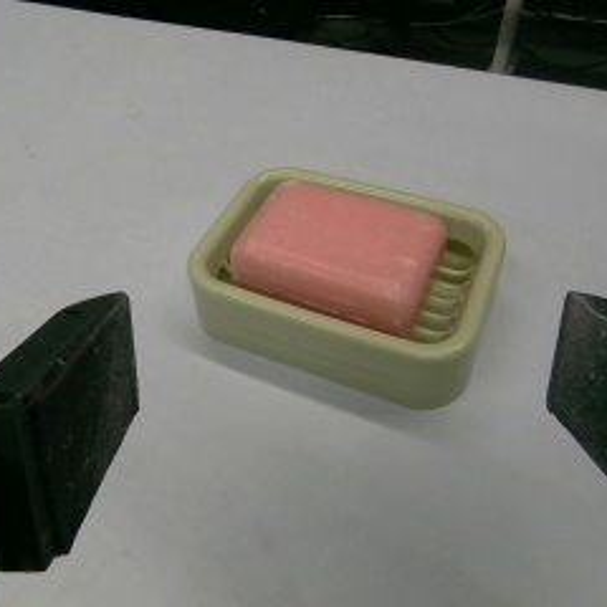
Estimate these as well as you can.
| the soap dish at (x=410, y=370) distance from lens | 20.2 cm. |
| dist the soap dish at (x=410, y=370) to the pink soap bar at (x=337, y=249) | 5.3 cm. |
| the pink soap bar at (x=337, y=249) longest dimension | 7.4 cm. |
